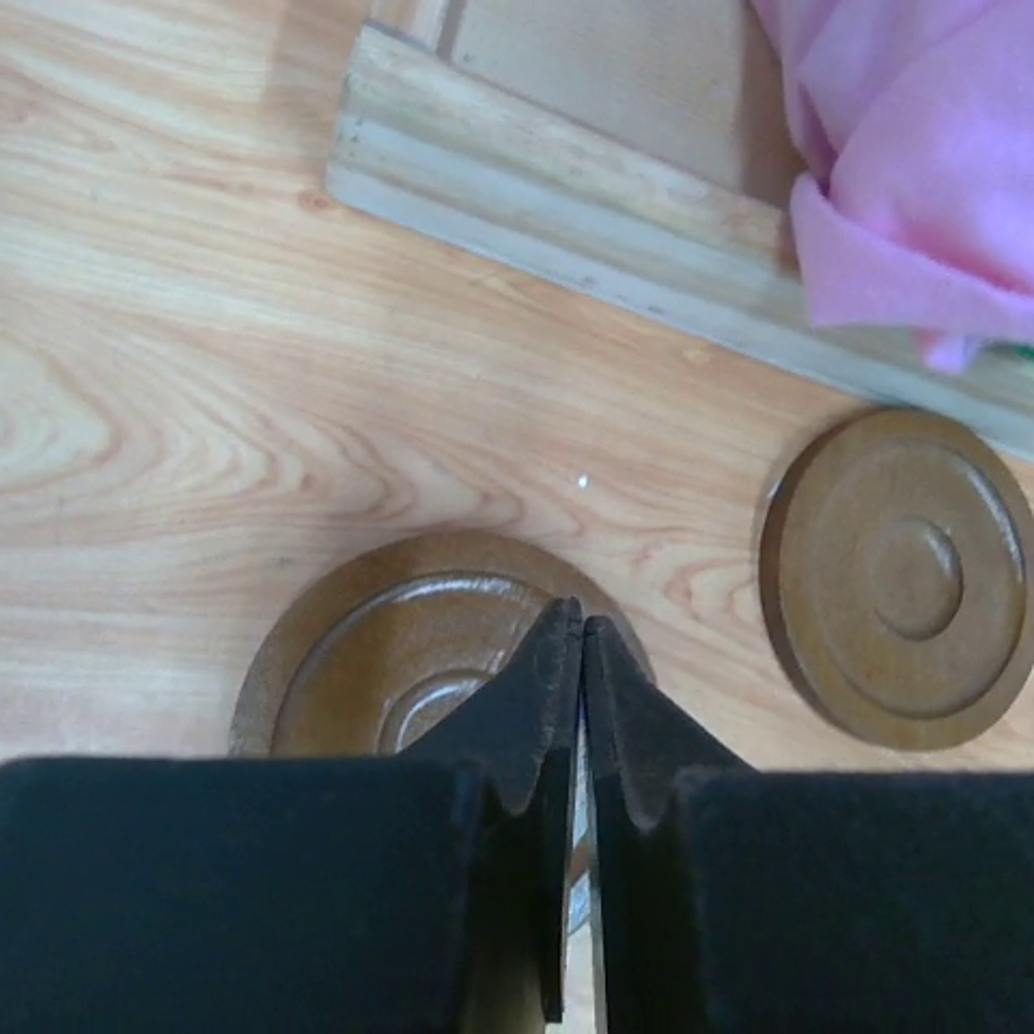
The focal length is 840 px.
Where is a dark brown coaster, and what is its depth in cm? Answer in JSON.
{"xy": [903, 559], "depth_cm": 27.0}
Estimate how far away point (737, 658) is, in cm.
25.2
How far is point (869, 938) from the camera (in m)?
0.030
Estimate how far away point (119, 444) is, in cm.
19.5
